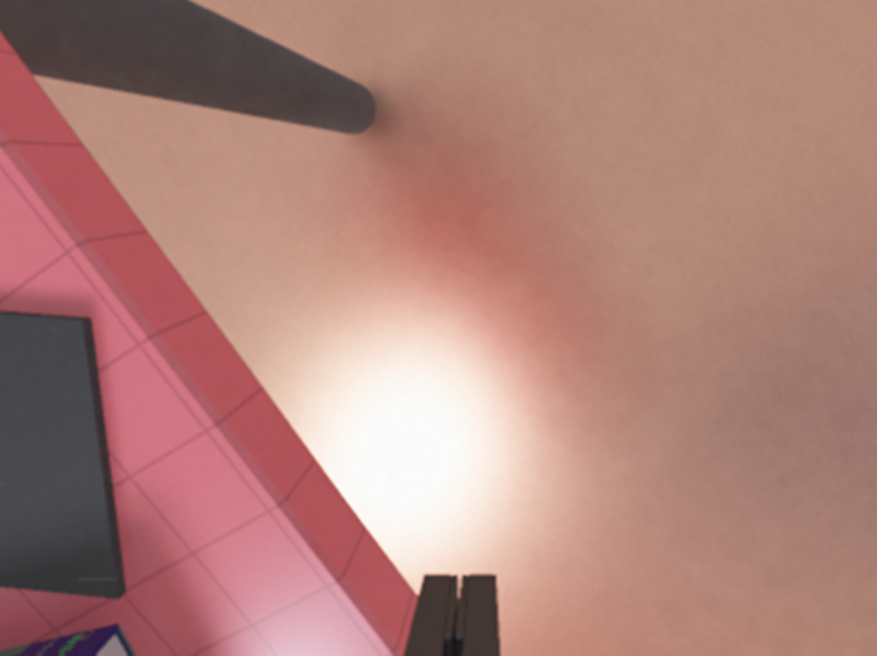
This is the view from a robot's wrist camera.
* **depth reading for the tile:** 171 millimetres
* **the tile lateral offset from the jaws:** left: 138 millimetres
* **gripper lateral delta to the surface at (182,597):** left: 92 millimetres
